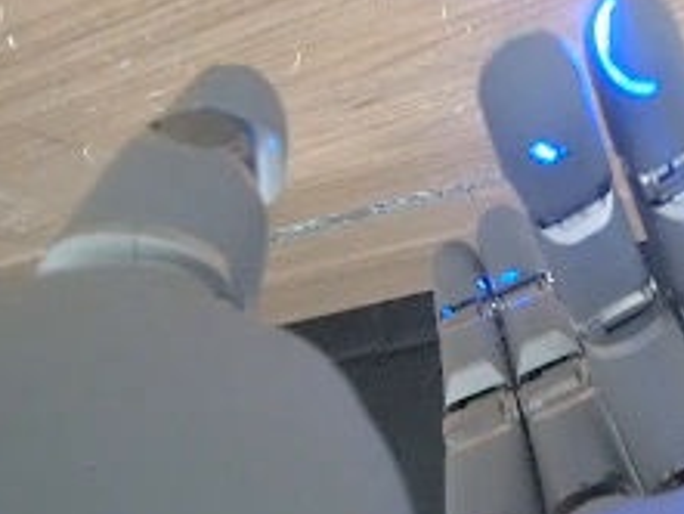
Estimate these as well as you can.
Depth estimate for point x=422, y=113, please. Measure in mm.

363 mm.

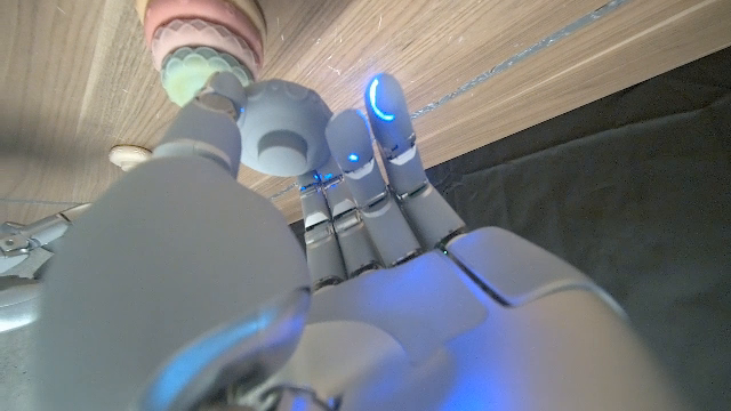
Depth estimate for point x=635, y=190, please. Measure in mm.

430 mm.

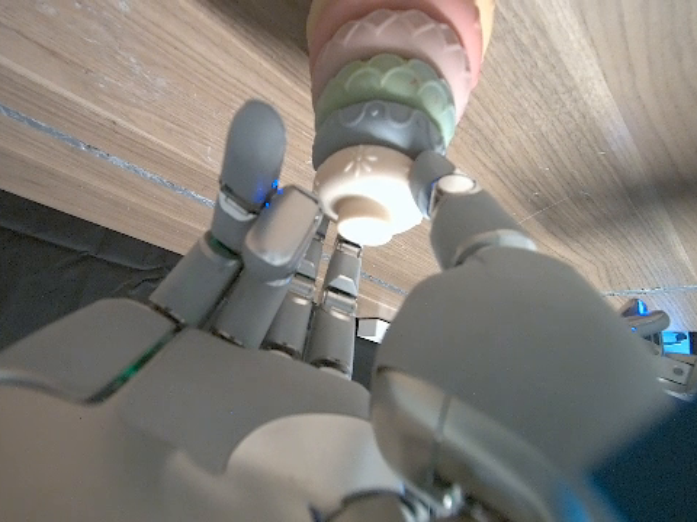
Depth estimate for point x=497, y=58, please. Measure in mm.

195 mm.

